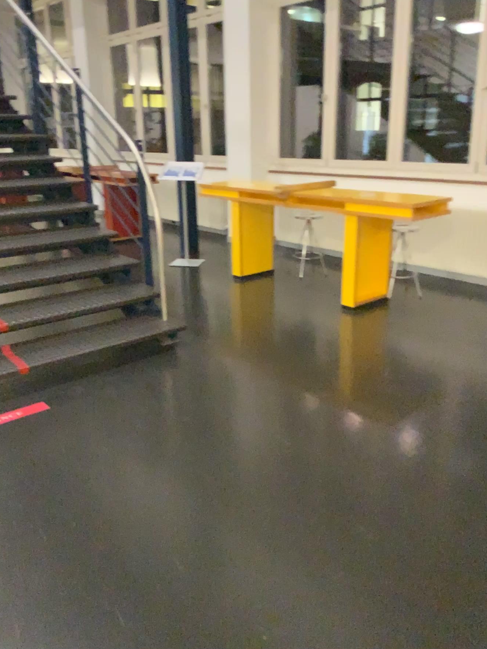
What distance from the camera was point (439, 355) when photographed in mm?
3664

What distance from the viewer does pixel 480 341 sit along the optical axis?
384cm

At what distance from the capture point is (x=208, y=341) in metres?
3.98

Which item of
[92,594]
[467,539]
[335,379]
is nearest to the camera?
[92,594]

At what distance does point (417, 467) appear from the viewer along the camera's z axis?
2.50 m

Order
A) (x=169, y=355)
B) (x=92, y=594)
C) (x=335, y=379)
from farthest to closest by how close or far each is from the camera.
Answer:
(x=169, y=355), (x=335, y=379), (x=92, y=594)

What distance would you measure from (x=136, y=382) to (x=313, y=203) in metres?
2.16

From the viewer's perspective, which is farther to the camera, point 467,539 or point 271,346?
point 271,346

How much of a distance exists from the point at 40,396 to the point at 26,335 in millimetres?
507

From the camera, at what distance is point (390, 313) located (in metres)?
4.45

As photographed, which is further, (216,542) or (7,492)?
(7,492)

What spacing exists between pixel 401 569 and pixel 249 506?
61 centimetres

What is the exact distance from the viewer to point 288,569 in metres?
1.96

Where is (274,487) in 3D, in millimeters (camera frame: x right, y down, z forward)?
(126, 665, 2393)

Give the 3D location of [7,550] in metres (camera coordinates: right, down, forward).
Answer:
(-0.84, 0.80, 2.07)

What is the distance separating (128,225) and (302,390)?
2006mm

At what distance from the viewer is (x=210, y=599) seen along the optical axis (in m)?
1.84

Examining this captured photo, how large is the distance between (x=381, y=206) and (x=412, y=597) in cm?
300

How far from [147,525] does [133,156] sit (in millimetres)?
2523

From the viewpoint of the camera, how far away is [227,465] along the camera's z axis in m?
2.56

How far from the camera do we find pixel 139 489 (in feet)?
7.87

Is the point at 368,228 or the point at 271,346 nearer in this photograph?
the point at 271,346

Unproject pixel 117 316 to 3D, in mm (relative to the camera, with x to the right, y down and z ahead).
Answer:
(-871, -56, 4015)
